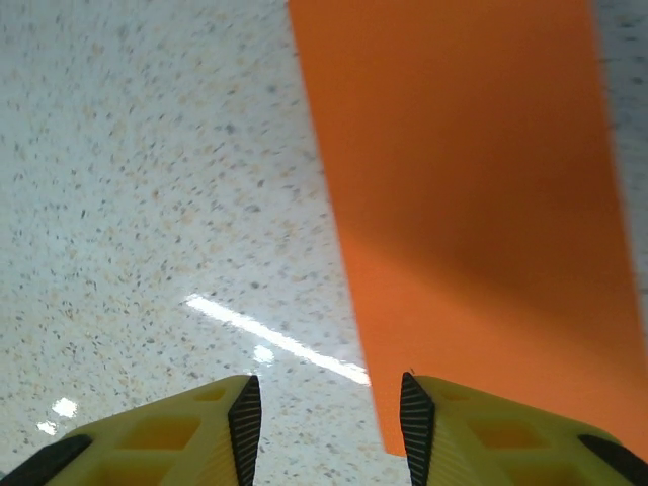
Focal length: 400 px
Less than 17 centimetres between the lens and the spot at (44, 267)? nope
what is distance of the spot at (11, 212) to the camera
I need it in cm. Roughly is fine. around 22 centimetres
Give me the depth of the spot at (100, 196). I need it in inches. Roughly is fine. around 8 inches
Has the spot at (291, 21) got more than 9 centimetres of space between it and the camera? yep
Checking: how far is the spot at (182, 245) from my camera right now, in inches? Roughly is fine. around 8 inches
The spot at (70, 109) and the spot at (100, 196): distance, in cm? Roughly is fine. around 5 centimetres
